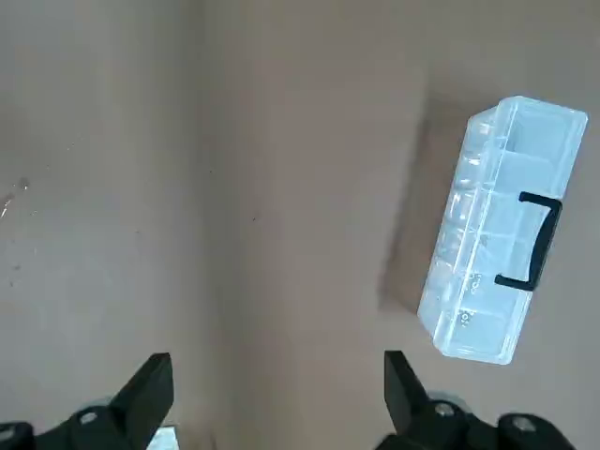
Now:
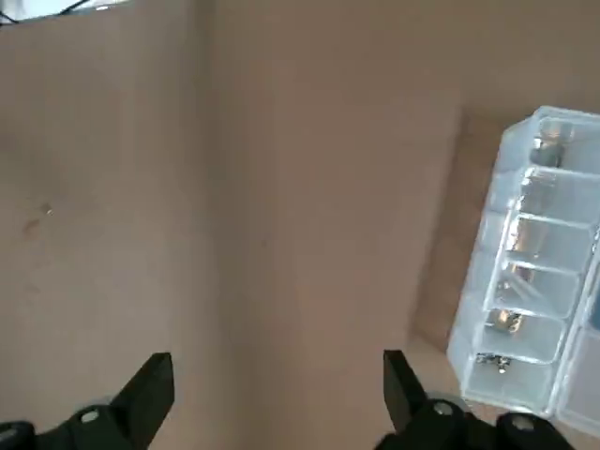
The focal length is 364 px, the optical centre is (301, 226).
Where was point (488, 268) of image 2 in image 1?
[458, 238]
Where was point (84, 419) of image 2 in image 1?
on the gripper
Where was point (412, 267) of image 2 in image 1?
[389, 239]
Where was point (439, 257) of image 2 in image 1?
[412, 230]
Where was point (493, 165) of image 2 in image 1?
[460, 149]
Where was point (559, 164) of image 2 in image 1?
[513, 149]
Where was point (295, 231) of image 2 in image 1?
[284, 206]
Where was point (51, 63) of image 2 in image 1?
[24, 29]
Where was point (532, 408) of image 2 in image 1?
[490, 352]
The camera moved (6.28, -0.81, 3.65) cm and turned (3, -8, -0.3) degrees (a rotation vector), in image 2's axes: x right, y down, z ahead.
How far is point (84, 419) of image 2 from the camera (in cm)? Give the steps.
Same point in image 1: it moves with the camera, so can't triangulate
Depth ≈ 9.5 cm
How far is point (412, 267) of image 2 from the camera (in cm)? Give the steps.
Same point in image 1: (389, 239)
Lens distortion: small
With the camera's turn undone = (389, 239) rotated by (-3, 8, 0.3) degrees = (445, 260)
Shift in x = 445 - 412 = 33 px
Pixels from centre = 445 - 301 = 144 px
Depth = (focal length * move right - pixels from centre * move ahead) / shift = (364 * 6.28 - 144 * 3.65) / 33 = (2285.92 - 525.6) / 33 = 1760.32 / 33 = 53.3 cm
